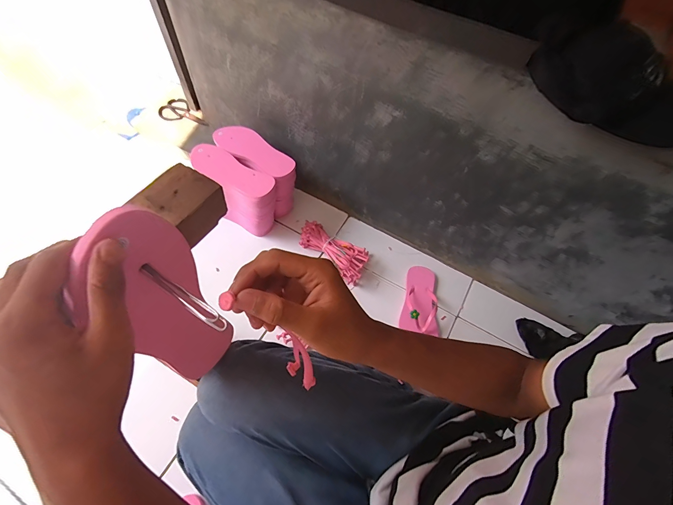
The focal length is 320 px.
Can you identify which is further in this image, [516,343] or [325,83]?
[516,343]

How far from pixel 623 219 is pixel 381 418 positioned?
54.1cm

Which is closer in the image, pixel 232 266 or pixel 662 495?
pixel 662 495

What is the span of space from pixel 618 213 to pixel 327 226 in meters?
0.632

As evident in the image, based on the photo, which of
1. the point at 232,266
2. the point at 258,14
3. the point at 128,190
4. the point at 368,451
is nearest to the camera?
the point at 368,451

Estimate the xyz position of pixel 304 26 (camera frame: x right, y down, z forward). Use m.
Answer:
(-0.062, -0.435, 0.622)

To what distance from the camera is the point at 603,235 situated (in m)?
0.608

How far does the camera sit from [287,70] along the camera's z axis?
71.8 cm

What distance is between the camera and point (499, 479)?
0.296 meters

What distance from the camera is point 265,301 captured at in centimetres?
23.4

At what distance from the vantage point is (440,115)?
0.601m

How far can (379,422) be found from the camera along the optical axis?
427 mm

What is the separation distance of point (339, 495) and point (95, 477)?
349mm

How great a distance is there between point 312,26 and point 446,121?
1.022 ft

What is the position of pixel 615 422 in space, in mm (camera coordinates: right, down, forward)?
(183, 112, 213)

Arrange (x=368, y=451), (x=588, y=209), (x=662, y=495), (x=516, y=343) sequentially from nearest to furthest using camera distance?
(x=662, y=495)
(x=368, y=451)
(x=588, y=209)
(x=516, y=343)

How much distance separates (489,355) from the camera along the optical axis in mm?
363

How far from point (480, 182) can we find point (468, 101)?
0.167 meters

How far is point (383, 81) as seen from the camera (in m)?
0.617

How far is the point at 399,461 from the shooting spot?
41.7 centimetres

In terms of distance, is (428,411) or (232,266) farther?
(232,266)

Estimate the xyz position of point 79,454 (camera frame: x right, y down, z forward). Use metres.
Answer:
(-0.145, 0.114, 0.183)

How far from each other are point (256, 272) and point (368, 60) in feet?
1.745
